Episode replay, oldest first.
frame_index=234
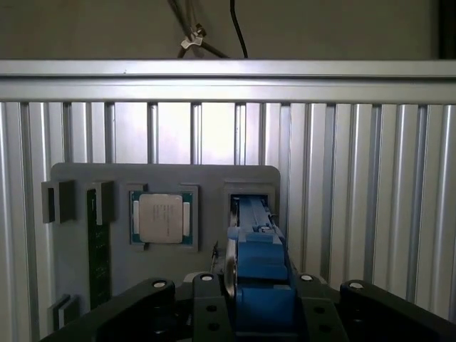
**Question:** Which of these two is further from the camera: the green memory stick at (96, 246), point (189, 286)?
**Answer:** The green memory stick at (96, 246)

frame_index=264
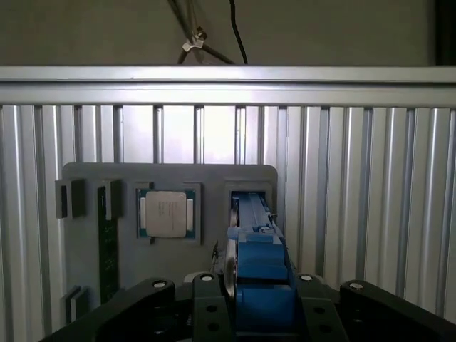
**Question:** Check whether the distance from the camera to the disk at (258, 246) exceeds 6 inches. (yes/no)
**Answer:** No

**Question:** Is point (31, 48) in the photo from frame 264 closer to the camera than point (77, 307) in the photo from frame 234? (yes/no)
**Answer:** No

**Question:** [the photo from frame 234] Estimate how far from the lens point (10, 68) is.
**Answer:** 9.8 inches

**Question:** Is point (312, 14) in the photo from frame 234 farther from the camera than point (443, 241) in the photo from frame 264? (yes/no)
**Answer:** Yes

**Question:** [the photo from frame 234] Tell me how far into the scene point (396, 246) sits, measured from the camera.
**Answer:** 9.9 inches

